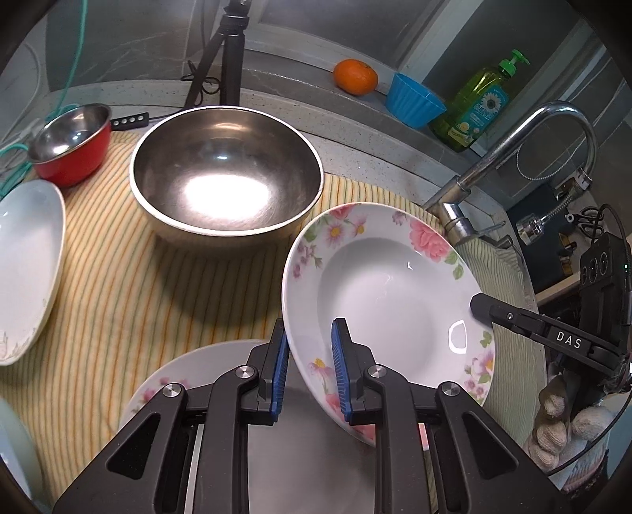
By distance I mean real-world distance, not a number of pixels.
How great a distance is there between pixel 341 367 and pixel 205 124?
214 mm

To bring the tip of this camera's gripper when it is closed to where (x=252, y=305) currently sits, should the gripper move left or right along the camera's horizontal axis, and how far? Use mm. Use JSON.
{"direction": "left", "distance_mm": 45}

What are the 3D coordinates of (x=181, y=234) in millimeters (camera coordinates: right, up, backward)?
(-72, 15, -120)

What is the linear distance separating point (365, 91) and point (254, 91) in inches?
7.09

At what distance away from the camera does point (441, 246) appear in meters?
0.193

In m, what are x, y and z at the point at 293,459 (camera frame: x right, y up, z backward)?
(-0.013, -0.139, -0.129)

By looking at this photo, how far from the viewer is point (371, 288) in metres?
0.177

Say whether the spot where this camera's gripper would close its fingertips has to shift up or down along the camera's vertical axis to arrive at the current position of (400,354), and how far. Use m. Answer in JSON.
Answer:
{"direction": "down", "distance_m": 0.031}

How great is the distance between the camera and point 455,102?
34.1 centimetres

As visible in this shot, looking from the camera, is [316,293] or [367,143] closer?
[316,293]

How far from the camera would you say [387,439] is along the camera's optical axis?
4.8 cm

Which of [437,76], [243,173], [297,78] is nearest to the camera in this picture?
[243,173]

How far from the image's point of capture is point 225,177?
0.644 ft

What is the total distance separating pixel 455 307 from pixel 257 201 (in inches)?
7.64

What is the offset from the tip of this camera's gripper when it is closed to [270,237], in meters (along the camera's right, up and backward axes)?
(-0.024, 0.050, -0.013)

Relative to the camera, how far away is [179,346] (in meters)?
0.151

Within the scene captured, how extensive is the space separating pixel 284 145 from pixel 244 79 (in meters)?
0.216

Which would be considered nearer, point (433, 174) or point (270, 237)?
point (270, 237)

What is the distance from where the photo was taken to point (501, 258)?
0.379 m

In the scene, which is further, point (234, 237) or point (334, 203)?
point (334, 203)

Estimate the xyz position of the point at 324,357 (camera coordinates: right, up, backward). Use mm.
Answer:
(7, -49, -119)

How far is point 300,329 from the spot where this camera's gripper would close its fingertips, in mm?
15

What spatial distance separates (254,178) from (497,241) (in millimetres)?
535

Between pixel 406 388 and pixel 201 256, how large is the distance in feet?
0.568

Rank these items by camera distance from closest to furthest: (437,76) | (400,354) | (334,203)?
(400,354) < (334,203) < (437,76)

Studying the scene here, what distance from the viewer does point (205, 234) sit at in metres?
0.118

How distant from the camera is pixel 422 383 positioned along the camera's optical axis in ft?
0.482
